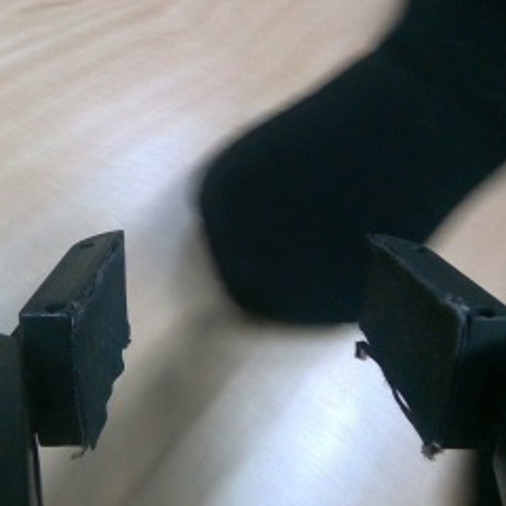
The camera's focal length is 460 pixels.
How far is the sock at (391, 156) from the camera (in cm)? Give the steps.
Actual size ≈ 7.5 cm
Edges: (324, 86), (445, 212)
Size in the image = sqrt((445 - 324)^2 + (212 - 86)^2) = 175 px
Depth = focal length * actual size / size in the image = 460 * 7.5 / 175 = 19.7 cm
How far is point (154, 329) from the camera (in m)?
0.145
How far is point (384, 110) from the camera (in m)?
0.204
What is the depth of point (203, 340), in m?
0.147
